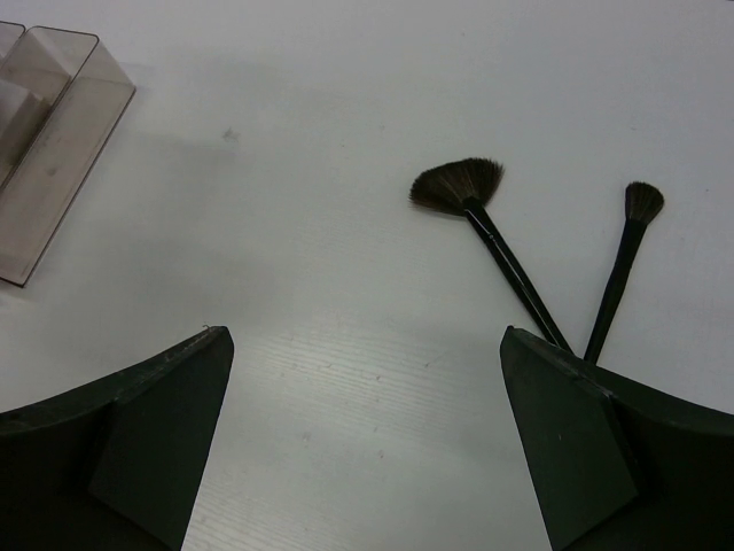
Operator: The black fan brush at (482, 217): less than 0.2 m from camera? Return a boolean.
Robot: False
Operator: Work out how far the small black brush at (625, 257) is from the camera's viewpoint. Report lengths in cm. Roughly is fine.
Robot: 33 cm.
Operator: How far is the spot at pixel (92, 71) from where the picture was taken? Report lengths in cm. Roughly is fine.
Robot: 43 cm.
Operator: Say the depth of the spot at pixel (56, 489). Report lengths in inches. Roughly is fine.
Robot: 3 in.
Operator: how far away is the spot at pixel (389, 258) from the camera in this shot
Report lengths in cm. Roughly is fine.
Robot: 35 cm.
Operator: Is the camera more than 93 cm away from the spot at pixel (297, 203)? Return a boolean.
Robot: False
